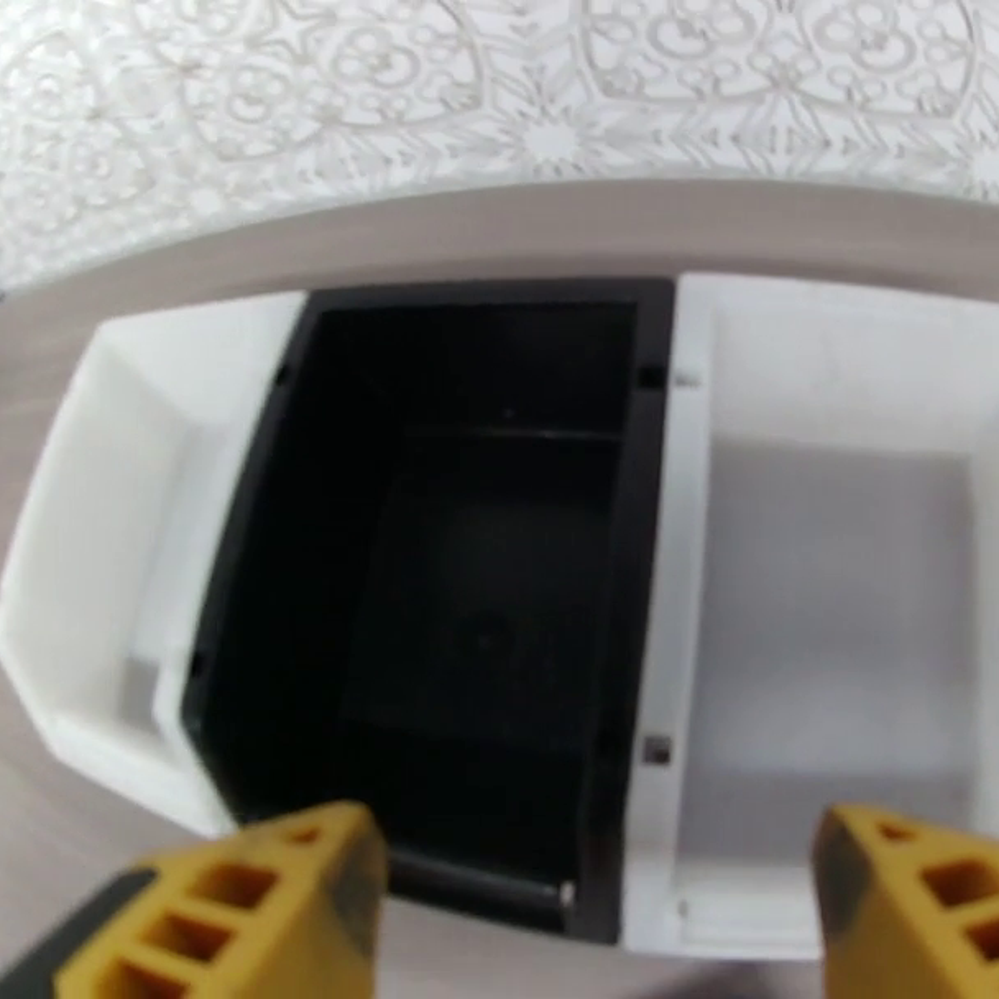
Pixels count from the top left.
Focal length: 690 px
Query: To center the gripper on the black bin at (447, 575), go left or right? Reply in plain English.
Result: Compared with the jaws, the black bin at (447, 575) is off to the left.
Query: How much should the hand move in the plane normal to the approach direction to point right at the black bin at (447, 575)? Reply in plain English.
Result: The sideways and vertical offset from the gripper's axis to the black bin at (447, 575) is 57 millimeters left and 46 millimeters down.
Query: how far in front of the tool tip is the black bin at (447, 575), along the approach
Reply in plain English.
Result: For the fingertips to be even with the black bin at (447, 575), the arm must advance 143 millimeters.
